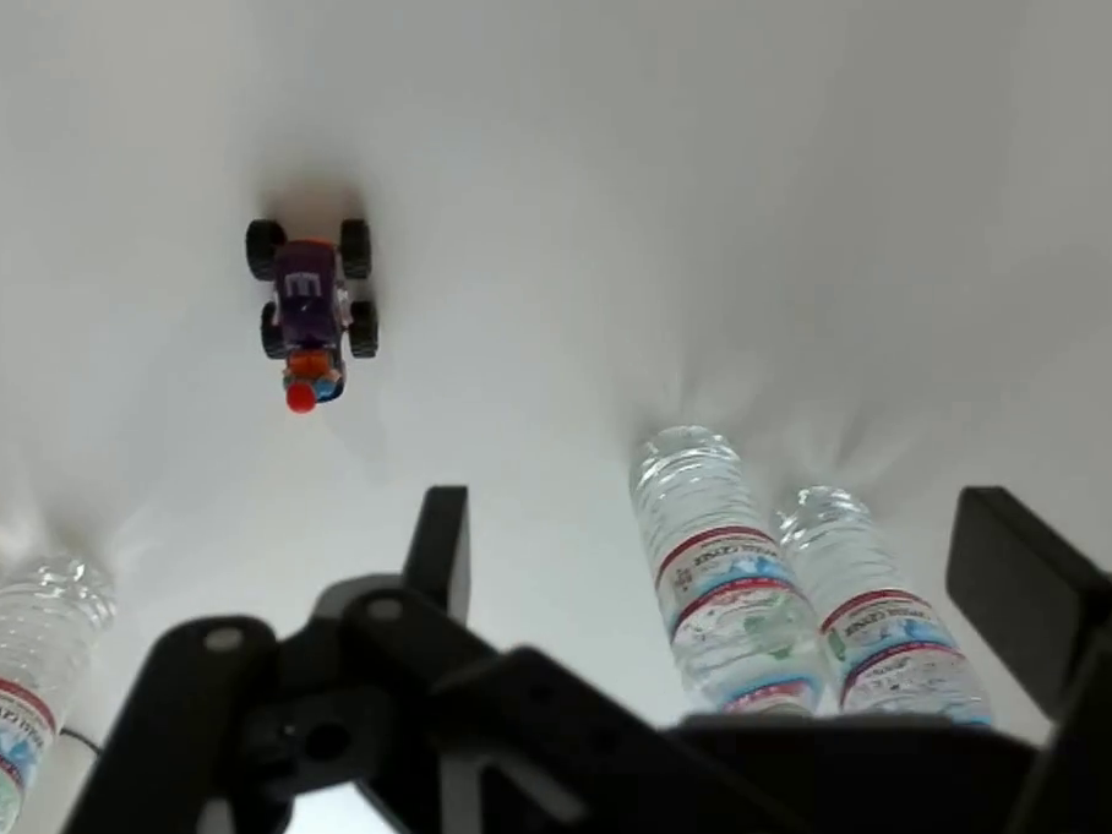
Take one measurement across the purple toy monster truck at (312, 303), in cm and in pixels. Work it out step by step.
Real span: about 7.2 cm
Endpoints: (307, 238), (321, 402)
Span in the image = sqrt((321 - 307)^2 + (402 - 238)^2) = 165 px
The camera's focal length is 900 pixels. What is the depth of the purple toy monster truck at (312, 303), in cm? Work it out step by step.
Distance from the camera = focal length * real span / span in the image = 900 * 7.2 / 165 = 39.3 cm
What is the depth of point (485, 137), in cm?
41.0
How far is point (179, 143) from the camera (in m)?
0.401
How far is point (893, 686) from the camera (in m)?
0.406
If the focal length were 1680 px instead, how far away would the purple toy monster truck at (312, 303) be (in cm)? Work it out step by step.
Distance from the camera = focal length * real span / span in the image = 1680 * 7.2 / 165 = 73.3 cm
